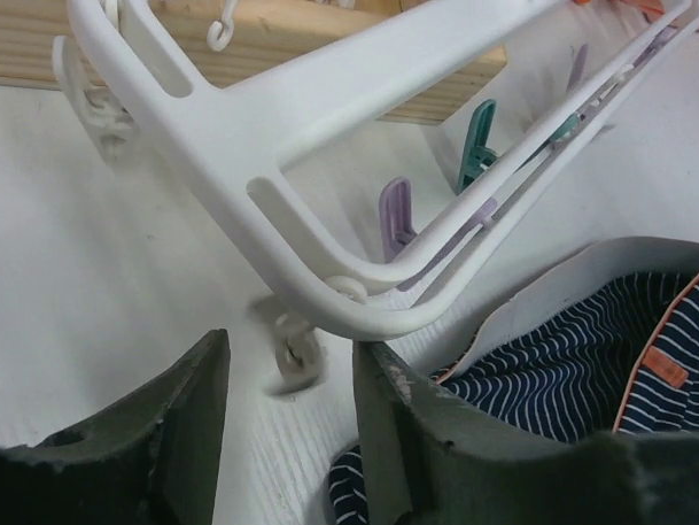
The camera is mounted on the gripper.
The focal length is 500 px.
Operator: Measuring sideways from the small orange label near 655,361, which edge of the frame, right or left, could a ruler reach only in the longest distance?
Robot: left
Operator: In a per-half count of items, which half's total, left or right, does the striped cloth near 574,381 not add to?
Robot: left
